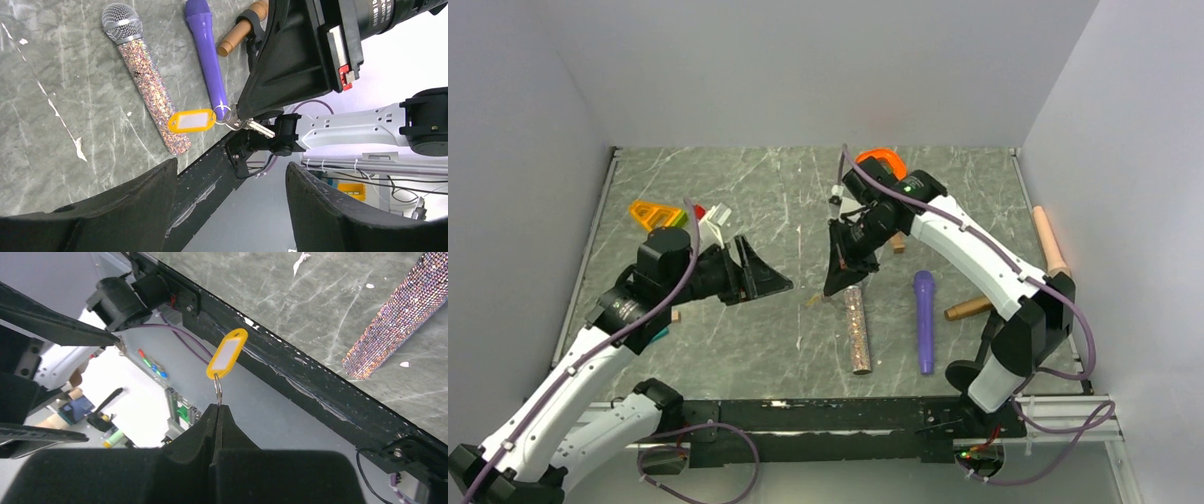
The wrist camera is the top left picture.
Q: By how much, and which way, is the yellow tag at 190,120 off to the side of the gripper? Tell me briefly.
A: 4.0 cm to the left, approximately.
Q: How far must the end effector move forward until its tips are level with the yellow tag at 190,120? Tell me briefly.
A: About 6.9 cm along the axis.
